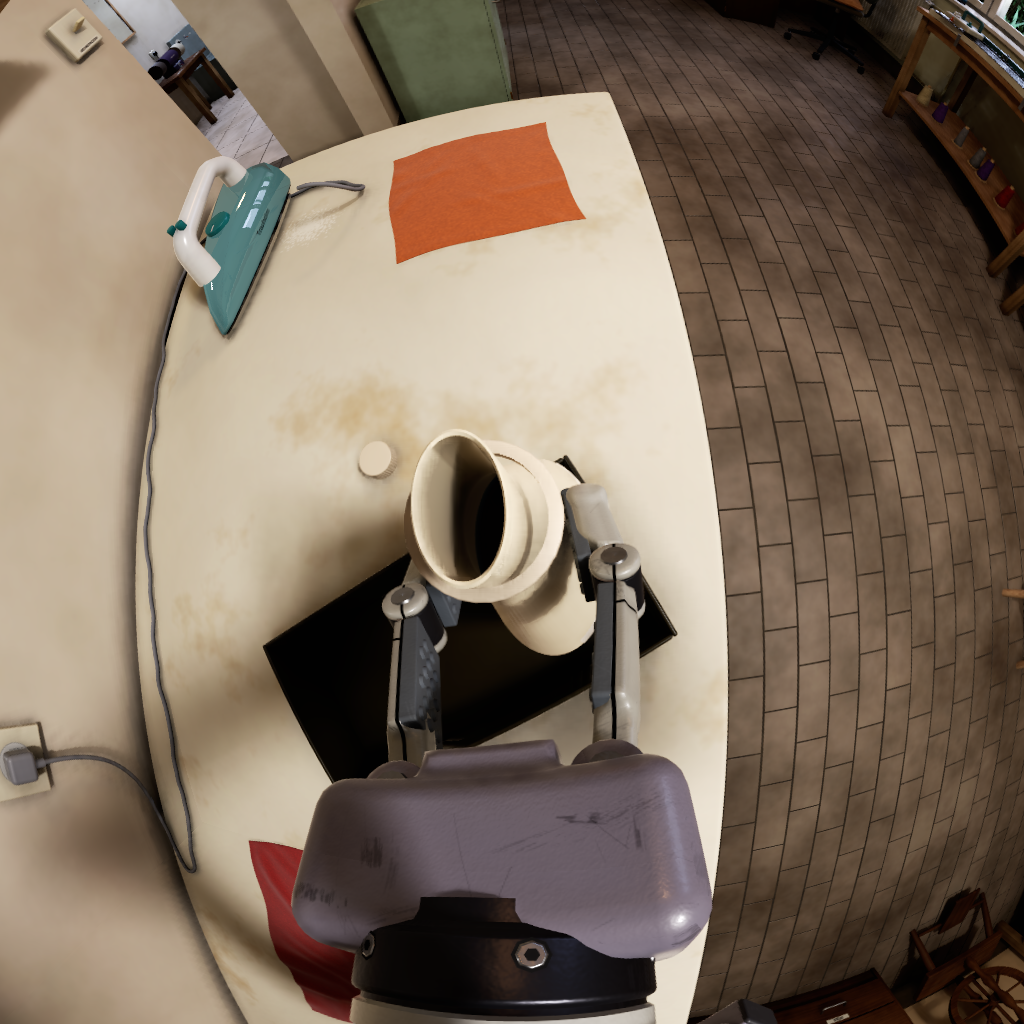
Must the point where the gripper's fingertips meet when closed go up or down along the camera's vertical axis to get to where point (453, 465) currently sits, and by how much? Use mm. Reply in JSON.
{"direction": "up", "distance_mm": 20}

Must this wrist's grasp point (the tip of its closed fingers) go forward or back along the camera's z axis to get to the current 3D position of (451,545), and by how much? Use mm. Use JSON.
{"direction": "back", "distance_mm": 33}

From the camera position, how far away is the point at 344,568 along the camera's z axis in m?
0.415

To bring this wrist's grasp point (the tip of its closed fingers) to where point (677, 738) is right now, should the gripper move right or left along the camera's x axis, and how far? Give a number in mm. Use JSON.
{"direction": "right", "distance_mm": 140}

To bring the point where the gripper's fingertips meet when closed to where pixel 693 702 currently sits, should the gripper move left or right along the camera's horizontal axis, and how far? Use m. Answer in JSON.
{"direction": "right", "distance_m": 0.153}

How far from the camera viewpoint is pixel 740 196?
1.306 meters

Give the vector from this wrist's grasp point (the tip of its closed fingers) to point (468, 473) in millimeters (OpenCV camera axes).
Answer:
(-10, -19, -27)

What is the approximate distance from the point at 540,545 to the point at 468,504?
0.075ft

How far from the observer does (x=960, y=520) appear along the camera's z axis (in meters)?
1.006

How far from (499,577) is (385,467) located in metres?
0.346

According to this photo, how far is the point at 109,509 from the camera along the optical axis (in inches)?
17.78

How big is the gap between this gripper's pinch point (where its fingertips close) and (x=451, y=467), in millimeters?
43

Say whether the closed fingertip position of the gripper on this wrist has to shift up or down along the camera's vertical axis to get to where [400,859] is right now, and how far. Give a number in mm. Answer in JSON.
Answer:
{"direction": "down", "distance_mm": 32}

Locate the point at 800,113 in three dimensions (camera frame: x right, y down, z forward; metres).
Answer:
(1.435, -1.982, 1.332)

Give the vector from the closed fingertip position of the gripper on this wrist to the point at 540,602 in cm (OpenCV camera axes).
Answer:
(0.7, 1.5, -0.3)

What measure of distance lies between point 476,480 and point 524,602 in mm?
34

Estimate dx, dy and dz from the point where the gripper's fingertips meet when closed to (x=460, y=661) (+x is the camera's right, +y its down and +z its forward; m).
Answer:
(-0.045, 0.118, 0.250)

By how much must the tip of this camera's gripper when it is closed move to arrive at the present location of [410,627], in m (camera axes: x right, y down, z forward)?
(-0.023, 0.015, -0.030)

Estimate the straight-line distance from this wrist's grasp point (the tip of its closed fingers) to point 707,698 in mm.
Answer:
307

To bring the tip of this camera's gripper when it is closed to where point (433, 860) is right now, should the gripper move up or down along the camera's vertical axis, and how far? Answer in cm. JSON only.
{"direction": "down", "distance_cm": 3.1}
